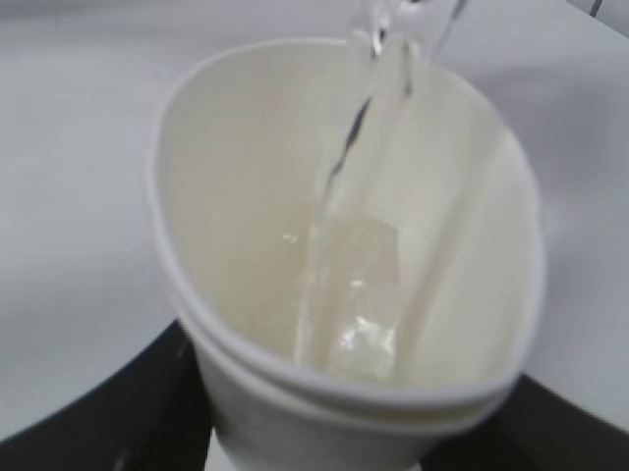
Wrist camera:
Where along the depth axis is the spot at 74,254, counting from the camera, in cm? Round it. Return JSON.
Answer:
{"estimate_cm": 22}
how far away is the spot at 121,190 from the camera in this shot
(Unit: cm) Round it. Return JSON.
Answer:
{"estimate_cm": 25}
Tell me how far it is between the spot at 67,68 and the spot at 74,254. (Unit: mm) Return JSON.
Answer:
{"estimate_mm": 180}
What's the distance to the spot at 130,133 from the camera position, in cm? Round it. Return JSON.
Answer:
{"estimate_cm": 29}
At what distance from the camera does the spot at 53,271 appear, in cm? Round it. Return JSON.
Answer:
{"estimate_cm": 22}
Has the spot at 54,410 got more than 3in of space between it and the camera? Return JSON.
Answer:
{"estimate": true}
